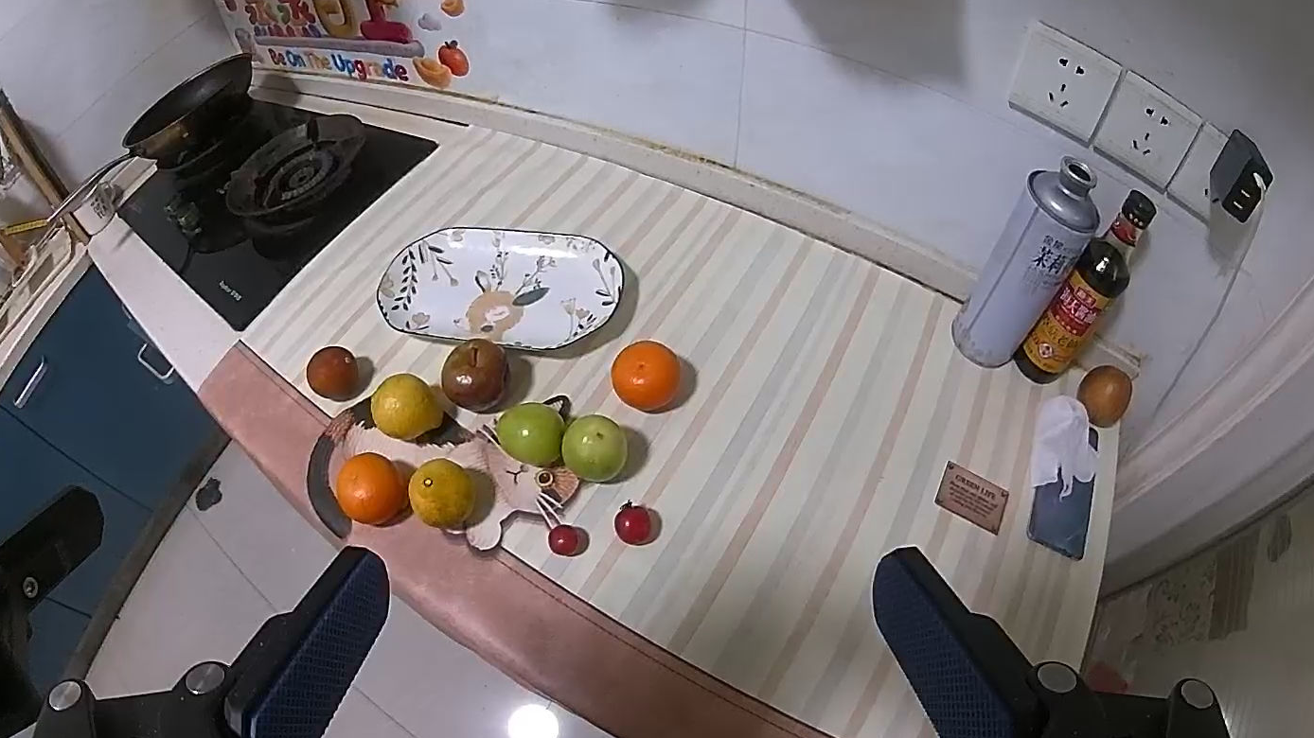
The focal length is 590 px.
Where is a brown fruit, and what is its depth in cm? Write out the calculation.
Pixel: (473, 376)
Opposite edges: (474, 339), (474, 410)
Size in pixels = 410 - 339 = 71 px
Real size: about 6.5 cm
Distance from the camera = focal length * real size / size in pixels = 590 * 6.5 / 71 = 54.0 cm
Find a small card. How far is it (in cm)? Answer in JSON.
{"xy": [967, 495], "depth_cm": 47.9}
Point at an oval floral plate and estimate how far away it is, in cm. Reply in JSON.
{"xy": [521, 290], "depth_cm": 62.4}
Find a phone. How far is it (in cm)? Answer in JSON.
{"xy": [1057, 520], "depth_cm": 44.2}
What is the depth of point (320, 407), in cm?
56.8
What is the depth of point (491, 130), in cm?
81.0
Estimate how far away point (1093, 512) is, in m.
0.45
